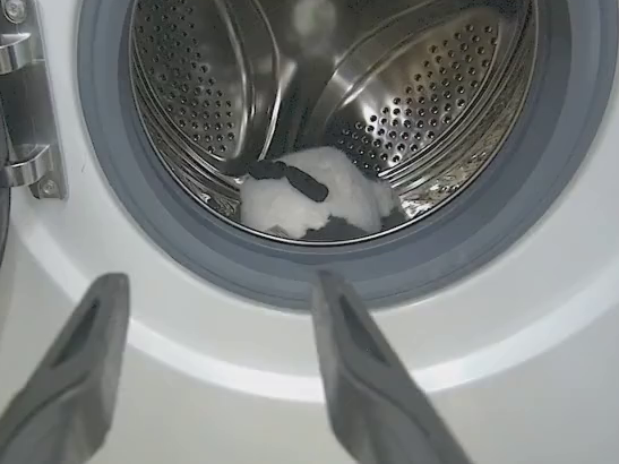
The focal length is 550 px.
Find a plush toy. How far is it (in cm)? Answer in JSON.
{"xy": [308, 195], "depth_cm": 53.9}
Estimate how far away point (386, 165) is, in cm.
55.9
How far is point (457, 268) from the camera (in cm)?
40.5
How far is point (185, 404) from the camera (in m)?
0.485
